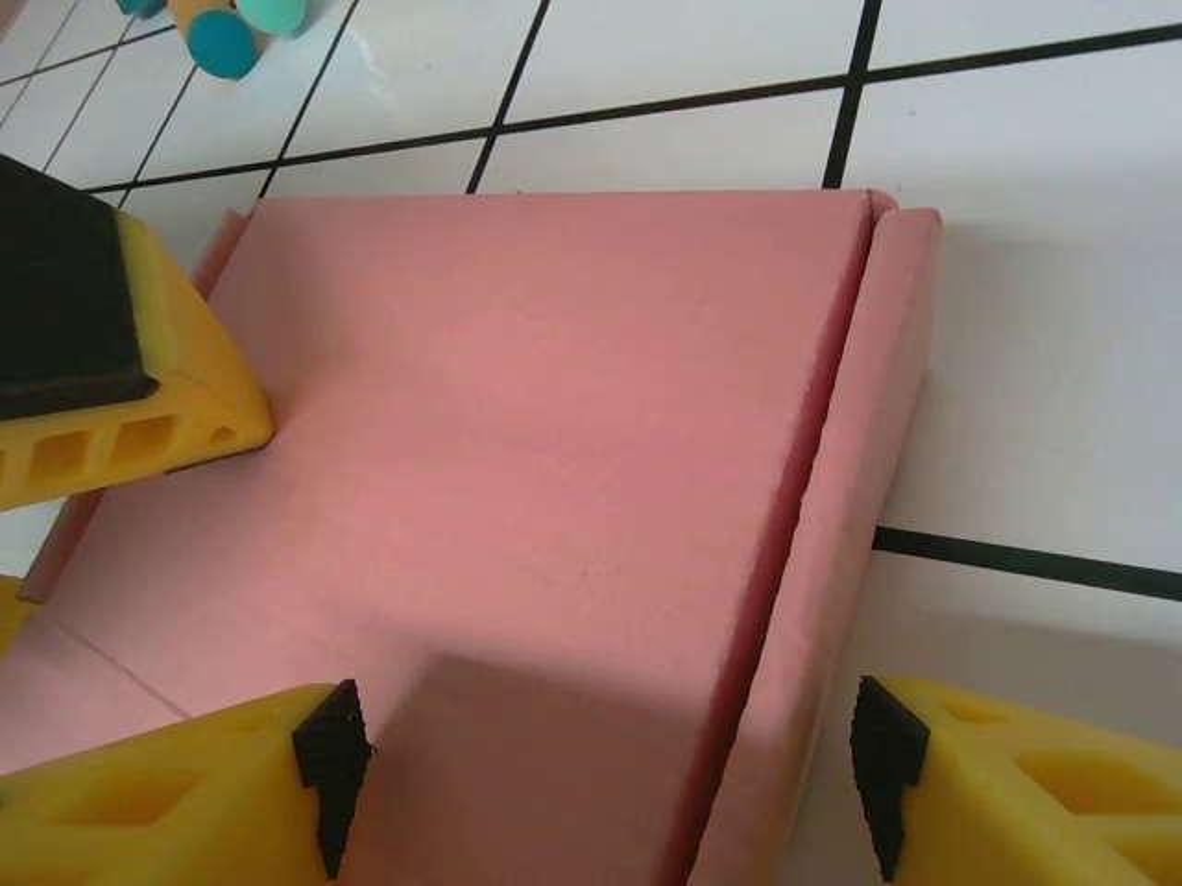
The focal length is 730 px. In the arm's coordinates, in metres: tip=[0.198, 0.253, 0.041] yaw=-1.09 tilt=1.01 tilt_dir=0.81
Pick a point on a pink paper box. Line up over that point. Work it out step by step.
Pink paper box: pixel (560, 502)
Spot straight below the gripper: (606, 719)
Gap right in the image ≈ 0.001 m
Gap up in the image ≈ 0.024 m
Image right, in the arm's axes = (cos(yaw), sin(yaw)) = (cos(-1.09), sin(-1.09)) = (0.462, -0.887)
Image up, in the arm's axes = (-sin(yaw), cos(yaw)) = (0.887, 0.462)
Move = gap right · image right + gap up · image up = 0.001 · (0.462, -0.887) + 0.024 · (0.887, 0.462) = (0.022, 0.010) m
Target = tip + move = (0.198, 0.253) + (0.022, 0.010) = (0.220, 0.263) m
Length of the move = √(0.022² + 0.010²) = 0.024 m
Lined up before moving (within 0.02 m)? 0.024 ≥ 0.02, so no
